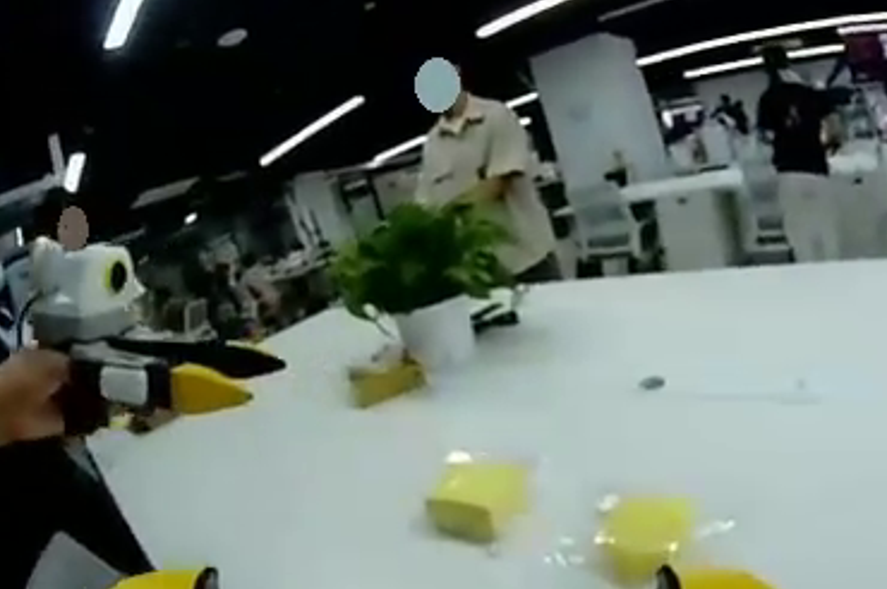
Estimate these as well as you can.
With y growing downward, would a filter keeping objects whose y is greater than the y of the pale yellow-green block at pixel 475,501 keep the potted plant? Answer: no
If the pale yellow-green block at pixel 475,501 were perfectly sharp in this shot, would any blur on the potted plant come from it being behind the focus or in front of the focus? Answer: behind the focus
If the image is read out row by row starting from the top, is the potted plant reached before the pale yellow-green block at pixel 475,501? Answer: yes
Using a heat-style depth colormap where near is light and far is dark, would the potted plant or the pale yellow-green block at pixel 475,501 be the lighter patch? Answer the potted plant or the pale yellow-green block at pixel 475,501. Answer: the pale yellow-green block
